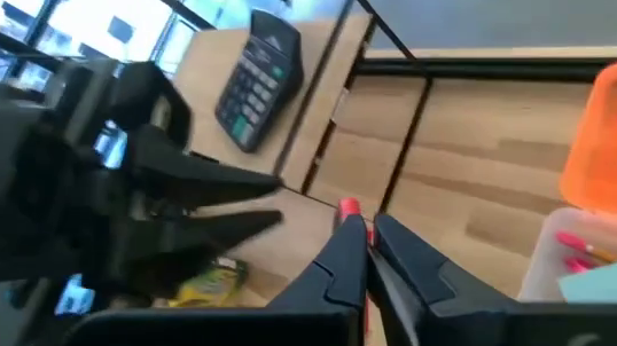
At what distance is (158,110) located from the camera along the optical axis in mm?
239

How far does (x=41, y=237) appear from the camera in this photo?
6.91 inches

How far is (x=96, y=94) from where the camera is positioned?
226mm

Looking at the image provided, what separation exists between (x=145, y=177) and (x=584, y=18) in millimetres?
1455

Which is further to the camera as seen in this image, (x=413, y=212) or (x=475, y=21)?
(x=475, y=21)

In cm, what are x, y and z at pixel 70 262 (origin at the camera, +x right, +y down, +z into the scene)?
(-11.4, 4.3, 18.8)

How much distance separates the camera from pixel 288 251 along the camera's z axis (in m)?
0.545

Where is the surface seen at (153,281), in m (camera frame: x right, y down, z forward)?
(-0.076, 0.053, 0.190)

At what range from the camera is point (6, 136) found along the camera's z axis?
156 millimetres

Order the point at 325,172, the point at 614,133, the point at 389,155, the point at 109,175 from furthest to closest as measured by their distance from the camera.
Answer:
the point at 325,172
the point at 389,155
the point at 614,133
the point at 109,175

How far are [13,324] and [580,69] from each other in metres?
1.241

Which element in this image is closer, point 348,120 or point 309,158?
point 309,158

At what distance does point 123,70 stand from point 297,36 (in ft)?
0.611

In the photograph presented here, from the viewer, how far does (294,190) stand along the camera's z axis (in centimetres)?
36.4

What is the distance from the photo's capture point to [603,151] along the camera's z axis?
1.060 feet

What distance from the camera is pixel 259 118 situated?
407mm

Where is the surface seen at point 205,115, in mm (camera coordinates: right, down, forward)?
(-139, -79, 518)

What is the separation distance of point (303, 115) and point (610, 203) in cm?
29.8

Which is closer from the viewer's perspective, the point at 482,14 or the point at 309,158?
the point at 309,158

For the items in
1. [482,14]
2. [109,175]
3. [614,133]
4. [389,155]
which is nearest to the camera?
[109,175]

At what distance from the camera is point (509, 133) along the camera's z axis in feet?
1.275

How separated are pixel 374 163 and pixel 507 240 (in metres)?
0.194

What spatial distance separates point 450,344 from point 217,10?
3.366 metres
